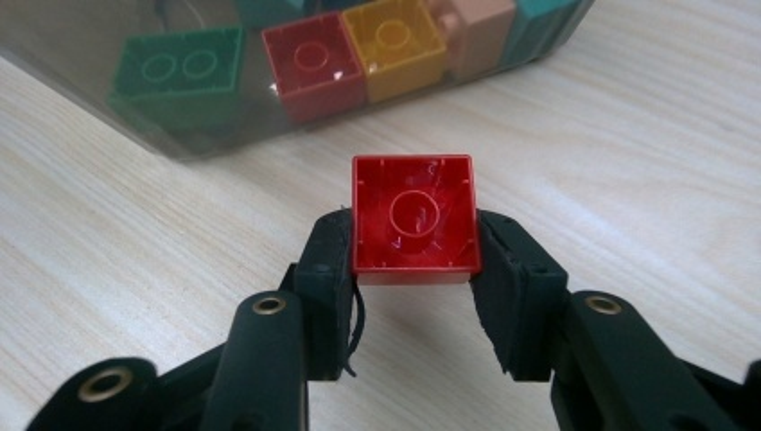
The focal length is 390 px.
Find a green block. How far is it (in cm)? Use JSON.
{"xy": [178, 74], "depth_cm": 11.5}
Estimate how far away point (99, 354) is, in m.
0.137
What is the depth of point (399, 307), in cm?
13.9
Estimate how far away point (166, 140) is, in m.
0.142
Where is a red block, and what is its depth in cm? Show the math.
Pixel: (415, 246)
Endpoints: (416, 157), (416, 282)
Span in the image = 282 - 157 = 125 px
True span ≈ 3.3 cm
Distance from the camera = focal length · true span / span in the image = 390 · 3.3 / 125 = 10.3 cm
